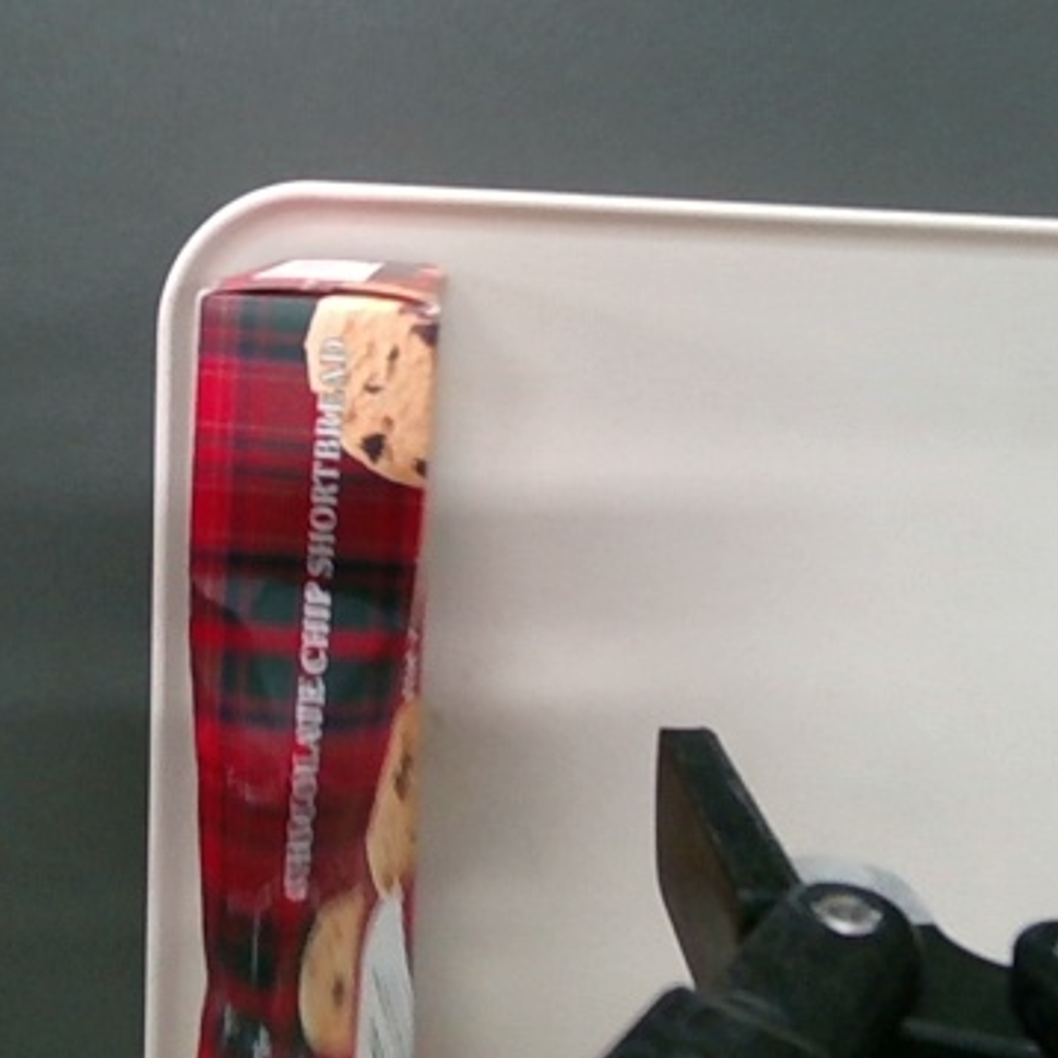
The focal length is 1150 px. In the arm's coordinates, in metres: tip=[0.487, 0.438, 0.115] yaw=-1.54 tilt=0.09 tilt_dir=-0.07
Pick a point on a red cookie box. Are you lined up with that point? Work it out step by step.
Red cookie box: at (314, 648)
Spot straight below the gripper: (313, 737)
Offset right in the image: about 0.000 m
Offset up in the image: about 0.014 m
Image right, in the arm's axes = (cos(yaw), sin(yaw)) = (cos(-1.54), sin(-1.54)) = (0.031, -1.000)
Image up, in the arm's axes = (-sin(yaw), cos(yaw)) = (1.000, 0.031)
Move = offset right * image right + offset up * image up = 0.000 * (0.031, -1.000) + 0.014 * (1.000, 0.031) = (0.014, 0.000) m
New position = tip + move = (0.487, 0.438) + (0.014, 0.000) = (0.501, 0.438) m
Distance to move = sqrt(0.014^2 + 0.000^2) = 0.014 m
Lined up (within 0.02 m)? 0.014 < 0.02, so yes
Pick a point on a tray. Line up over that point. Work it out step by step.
Tray: at (864, 536)
Spot straight below the gripper: (313, 737)
Offset right in the image: about 0.116 m
Offset up in the image: about 0.007 m
Image right, in the arm's axes = (cos(yaw), sin(yaw)) = (cos(-1.54), sin(-1.54)) = (0.031, -1.000)
Image up, in the arm's axes = (-sin(yaw), cos(yaw)) = (1.000, 0.031)
Move = offset right * image right + offset up * image up = 0.116 * (0.031, -1.000) + 0.007 * (1.000, 0.031) = (0.011, -0.116) m
New position = tip + move = (0.487, 0.438) + (0.011, -0.116) = (0.498, 0.322) m
Distance to move = sqrt(0.011^2 + (-0.116)^2) = 0.117 m
Already lined up (within 0.02 m)? 0.117 >= 0.02, so no
